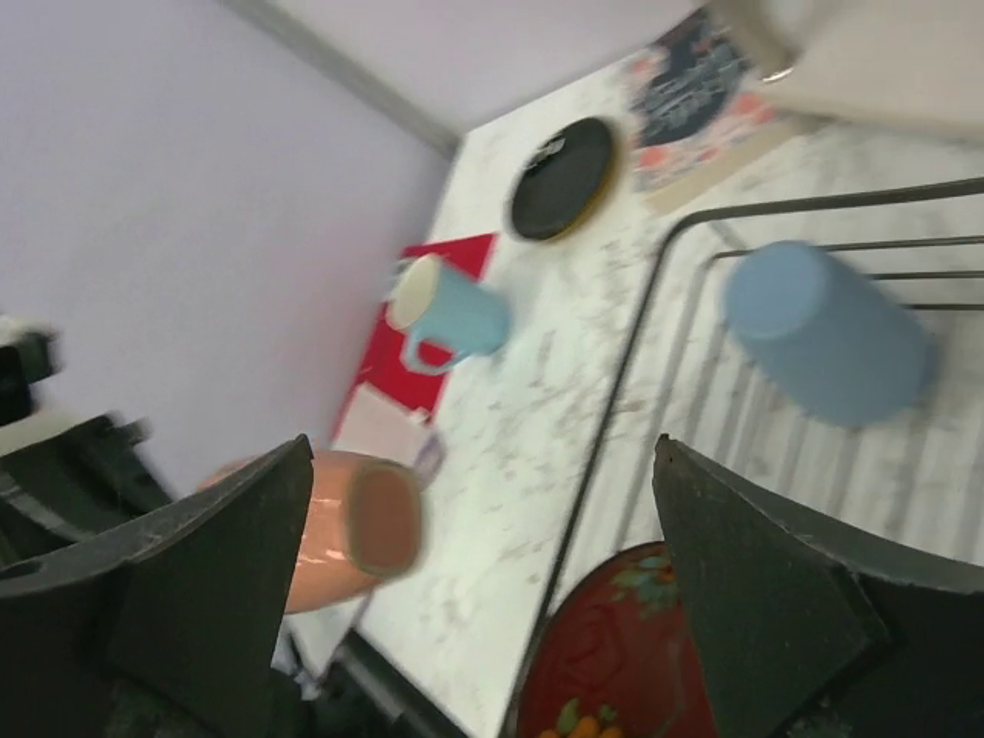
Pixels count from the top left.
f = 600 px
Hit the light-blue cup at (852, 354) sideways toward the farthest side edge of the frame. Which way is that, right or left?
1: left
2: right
1
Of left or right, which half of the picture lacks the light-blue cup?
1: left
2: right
1
